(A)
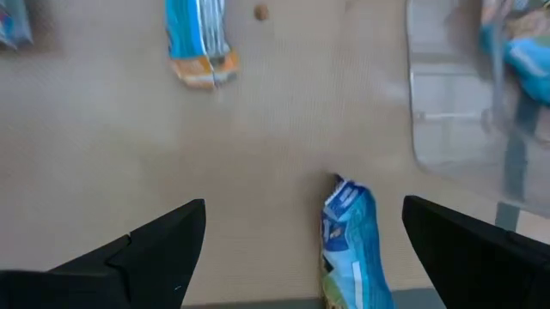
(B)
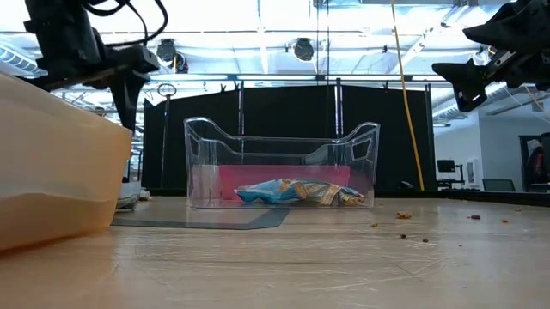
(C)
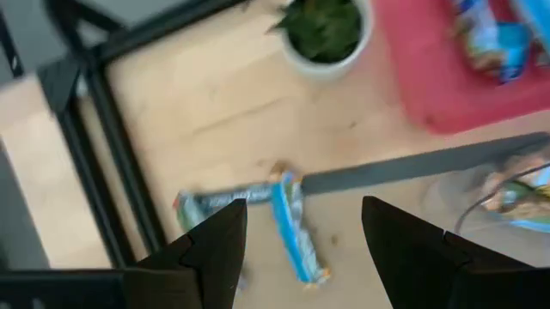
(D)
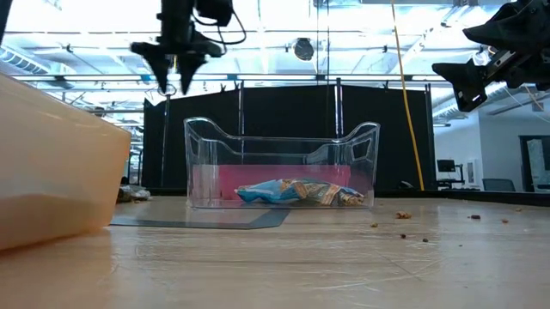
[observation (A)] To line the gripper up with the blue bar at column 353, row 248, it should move 1 inch right and 2 inches down.
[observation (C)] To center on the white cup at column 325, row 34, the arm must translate right.
